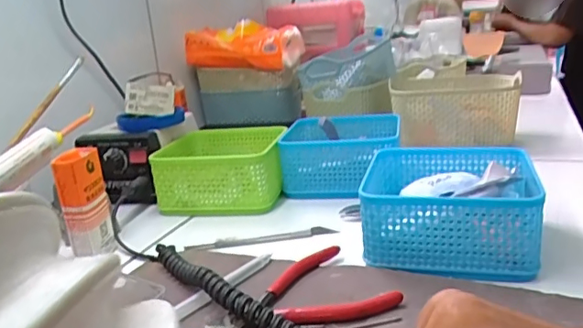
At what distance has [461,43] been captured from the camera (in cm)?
160.1

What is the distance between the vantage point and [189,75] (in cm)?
84.4

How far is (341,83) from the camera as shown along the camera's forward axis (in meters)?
0.747

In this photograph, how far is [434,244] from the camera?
382 millimetres

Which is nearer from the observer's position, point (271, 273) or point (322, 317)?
point (322, 317)

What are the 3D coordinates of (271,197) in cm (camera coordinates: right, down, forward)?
(-2.0, 3.5, 54.5)

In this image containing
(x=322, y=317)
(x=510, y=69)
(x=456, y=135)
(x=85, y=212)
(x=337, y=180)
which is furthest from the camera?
(x=510, y=69)

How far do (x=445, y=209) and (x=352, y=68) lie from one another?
40.3cm

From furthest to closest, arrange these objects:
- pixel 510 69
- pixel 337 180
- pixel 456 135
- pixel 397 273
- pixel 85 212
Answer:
pixel 510 69 → pixel 456 135 → pixel 337 180 → pixel 85 212 → pixel 397 273

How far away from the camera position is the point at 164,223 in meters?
0.563

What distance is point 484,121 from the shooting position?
0.678m

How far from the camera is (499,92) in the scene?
0.649 metres

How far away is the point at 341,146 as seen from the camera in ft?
1.800

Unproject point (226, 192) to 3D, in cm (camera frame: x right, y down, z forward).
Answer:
(-6.6, 2.9, 53.9)

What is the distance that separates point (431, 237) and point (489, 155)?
0.448 feet

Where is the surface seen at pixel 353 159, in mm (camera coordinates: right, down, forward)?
(64, -4, 547)

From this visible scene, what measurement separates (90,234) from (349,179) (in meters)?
0.259

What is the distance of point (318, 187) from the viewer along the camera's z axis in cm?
56.2

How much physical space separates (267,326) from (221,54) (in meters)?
0.558

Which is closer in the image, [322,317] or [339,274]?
[322,317]

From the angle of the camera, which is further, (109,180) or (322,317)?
(109,180)

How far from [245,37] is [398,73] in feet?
0.863

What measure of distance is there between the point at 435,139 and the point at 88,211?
1.506ft
